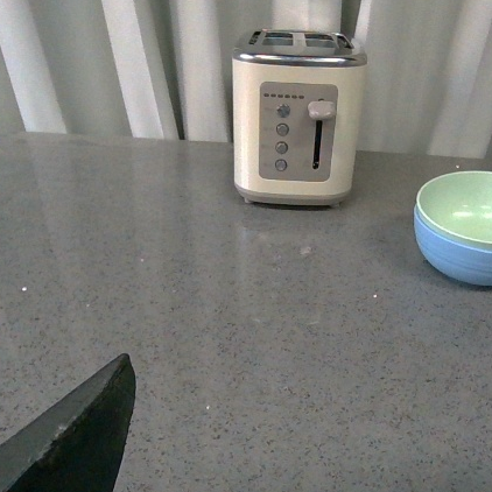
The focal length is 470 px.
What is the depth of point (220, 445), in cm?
29.3
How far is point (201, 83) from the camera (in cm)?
74.7
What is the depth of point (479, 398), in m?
0.33
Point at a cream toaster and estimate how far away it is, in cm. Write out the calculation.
Pixel: (295, 117)
Endpoints: (234, 115), (360, 119)
Size in the image = sqrt((360 - 234)**2 + (119 - 115)**2) = 126 px
Real size ~ 14.2 cm
Distance = focal length * real size / size in the image = 470 * 14.2 / 126 = 53.0 cm
